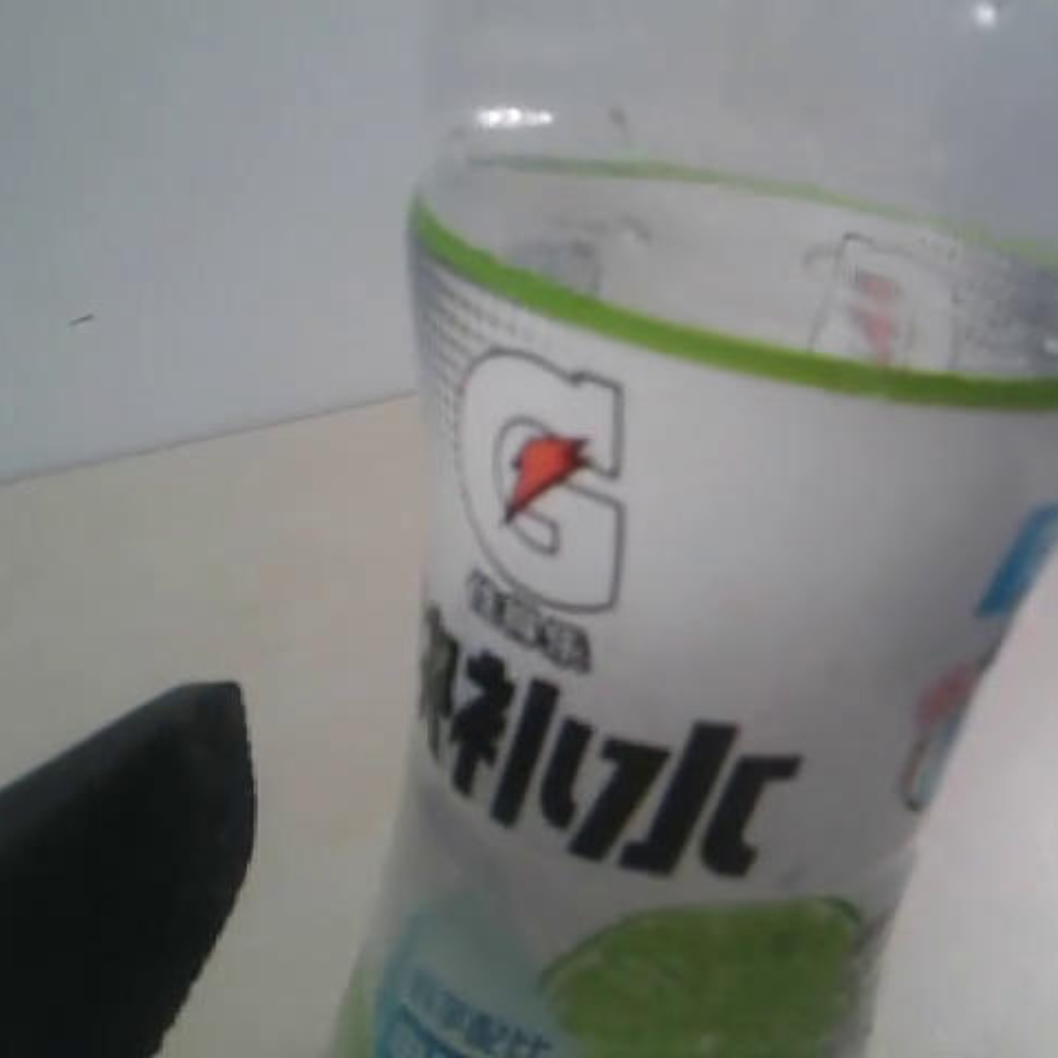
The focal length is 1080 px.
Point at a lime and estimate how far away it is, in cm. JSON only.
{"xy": [735, 979], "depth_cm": 10.1}
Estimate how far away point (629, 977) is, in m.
0.10
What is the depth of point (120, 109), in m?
0.26
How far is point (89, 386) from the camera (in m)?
0.29
